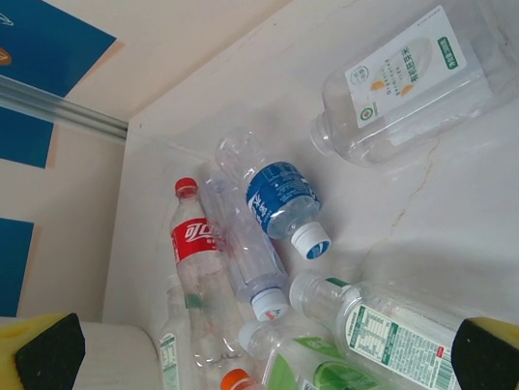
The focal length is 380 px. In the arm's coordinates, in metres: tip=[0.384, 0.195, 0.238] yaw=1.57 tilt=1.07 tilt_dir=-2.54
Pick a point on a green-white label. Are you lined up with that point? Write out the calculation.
Green-white label: pixel (378, 338)
Going straight down, the gripper lands at: (516, 334)
Gap right in the picture ~ -0.064 m
Gap up in the picture ~ -0.003 m
Picture right, in the arm's axes = (cos(yaw), sin(yaw)) = (cos(1.57), sin(1.57)) = (0.001, 1.000)
Picture up, in the arm's axes = (-sin(yaw), cos(yaw)) = (-1.000, 0.001)
Move = gap right * picture right + gap up * picture up = -0.064 * (0.001, 1.000) + (-0.003) * (-1.000, 0.001) = (0.003, -0.064) m
Goal = tip + move = (0.384, 0.195) + (0.003, -0.064) = (0.387, 0.131) m
Distance to move = sqrt(0.003**2 + (-0.064)**2) = 0.064 m
Lined up (within 0.02 m)? 0.064 >= 0.02, so no
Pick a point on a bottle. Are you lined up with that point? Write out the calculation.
Bottle: pixel (281, 199)
Going straight down, the gripper lands at: (516, 334)
Gap right in the picture ~ -0.151 m
Gap up in the picture ~ 0.113 m
Picture right, in the arm's axes = (cos(yaw), sin(yaw)) = (cos(1.57), sin(1.57)) = (0.001, 1.000)
Picture up, in the arm's axes = (-sin(yaw), cos(yaw)) = (-1.000, 0.001)
Move = gap right * picture right + gap up * picture up = -0.151 * (0.001, 1.000) + 0.113 * (-1.000, 0.001) = (-0.113, -0.151) m
Goal = tip + move = (0.384, 0.195) + (-0.113, -0.151) = (0.271, 0.044) m
Distance to move = sqrt((-0.113)**2 + (-0.151)**2) = 0.189 m
Lined up (within 0.02 m)? 0.189 >= 0.02, so no
